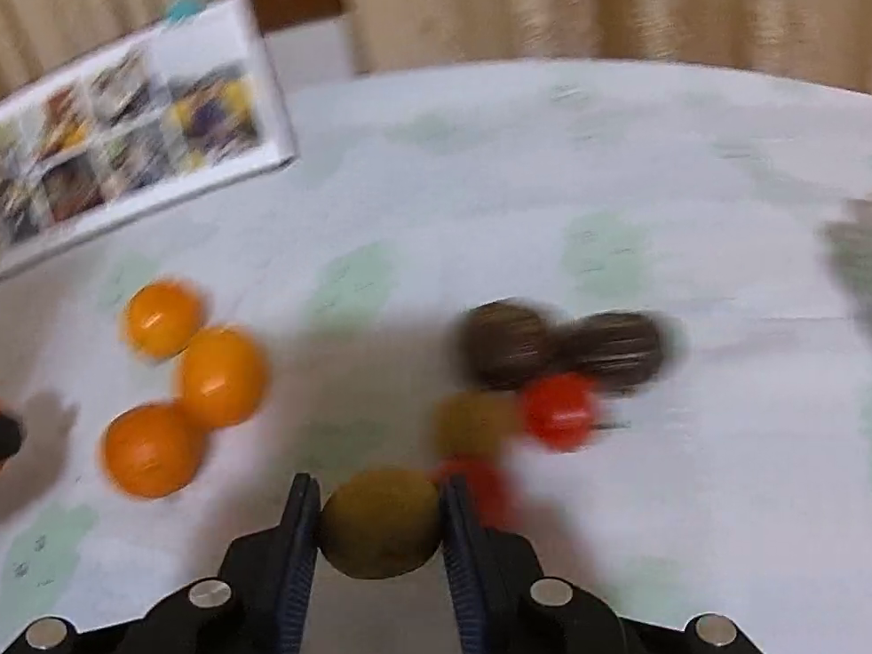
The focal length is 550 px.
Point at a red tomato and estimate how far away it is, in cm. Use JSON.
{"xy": [560, 403], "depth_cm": 16.3}
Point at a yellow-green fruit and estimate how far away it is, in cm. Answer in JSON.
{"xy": [383, 516], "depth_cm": 11.0}
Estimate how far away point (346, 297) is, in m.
0.26
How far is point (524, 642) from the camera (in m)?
0.07
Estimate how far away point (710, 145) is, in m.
0.30
